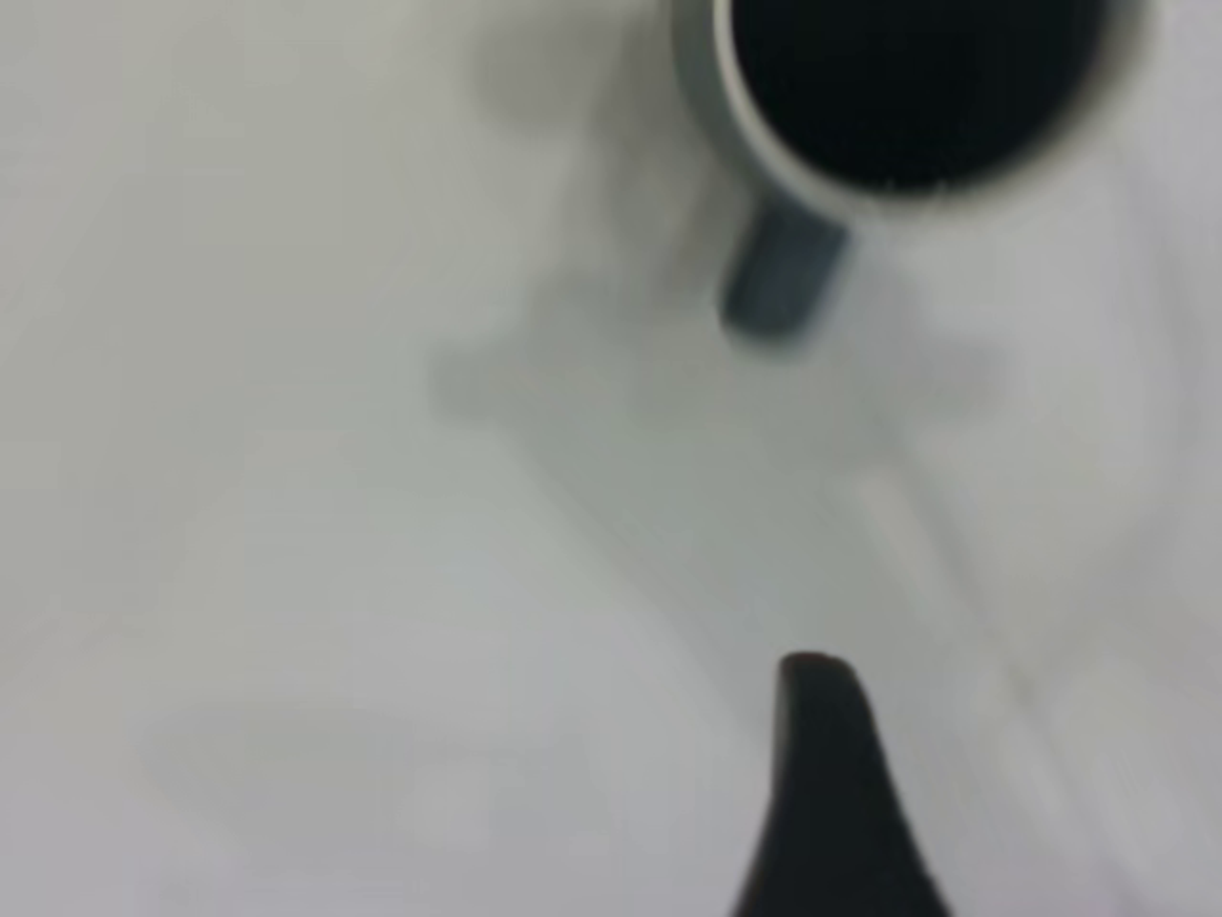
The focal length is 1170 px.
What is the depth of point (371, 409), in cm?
35.7
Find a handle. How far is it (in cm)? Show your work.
Position in the image: (791, 256)
Opposite edges: (740, 258), (823, 292)
Size in pixels = sqrt((823 - 740)**2 + (292 - 258)**2) = 90 px
True size ~ 2.2 cm
Depth = focal length * true size / size in pixels = 1170 * 2.2 / 90 = 28.6 cm
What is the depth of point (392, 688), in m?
0.390
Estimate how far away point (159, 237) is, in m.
0.342
